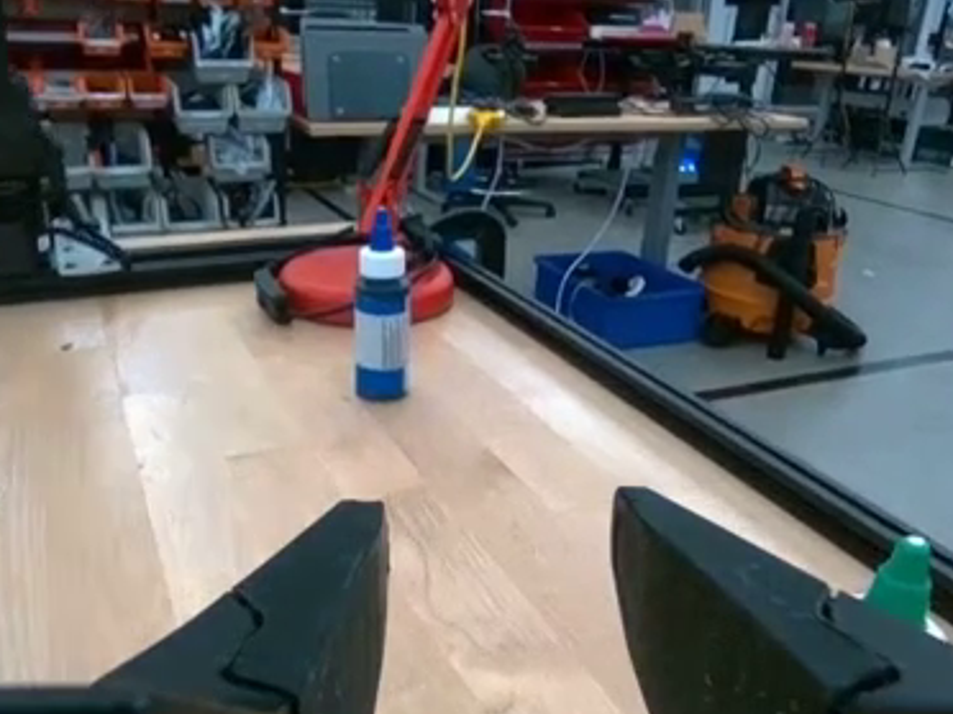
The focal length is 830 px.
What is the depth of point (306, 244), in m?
0.794
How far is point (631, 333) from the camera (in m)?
2.897
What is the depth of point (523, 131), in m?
2.442
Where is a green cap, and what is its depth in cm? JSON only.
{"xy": [910, 574], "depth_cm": 19.3}
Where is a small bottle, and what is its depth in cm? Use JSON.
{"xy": [380, 287], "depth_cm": 50.3}
